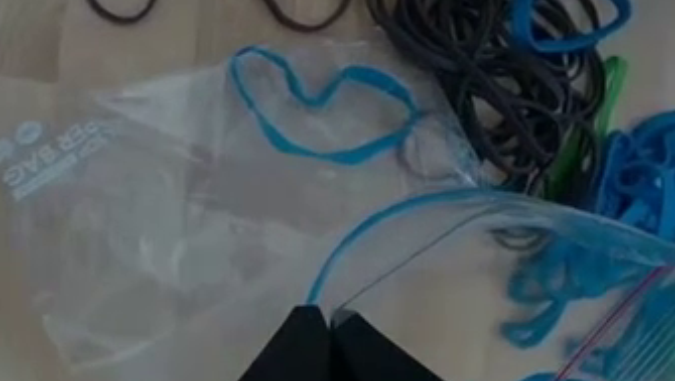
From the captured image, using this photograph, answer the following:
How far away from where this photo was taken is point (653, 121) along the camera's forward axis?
1.008ft

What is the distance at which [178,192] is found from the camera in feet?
0.695

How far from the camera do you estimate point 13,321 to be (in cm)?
18.8

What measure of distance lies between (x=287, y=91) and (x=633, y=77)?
0.166m

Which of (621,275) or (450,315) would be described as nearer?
(450,315)

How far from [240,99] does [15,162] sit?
2.98 inches

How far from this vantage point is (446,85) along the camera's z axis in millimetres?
259

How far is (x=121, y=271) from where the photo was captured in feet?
0.667

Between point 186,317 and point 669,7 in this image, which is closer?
point 186,317

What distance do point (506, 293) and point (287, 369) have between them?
0.212 metres

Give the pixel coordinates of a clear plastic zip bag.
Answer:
[210,208]

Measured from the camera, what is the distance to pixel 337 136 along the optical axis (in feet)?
0.785

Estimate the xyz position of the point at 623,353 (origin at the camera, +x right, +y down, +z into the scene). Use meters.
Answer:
(0.126, 0.073, 0.304)

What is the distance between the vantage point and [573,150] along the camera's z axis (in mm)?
284

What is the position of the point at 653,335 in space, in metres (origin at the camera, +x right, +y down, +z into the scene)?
(0.141, 0.066, 0.309)

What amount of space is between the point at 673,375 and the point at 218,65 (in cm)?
23.0

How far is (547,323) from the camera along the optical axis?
0.281m

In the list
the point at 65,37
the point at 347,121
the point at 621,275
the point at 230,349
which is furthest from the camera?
the point at 621,275
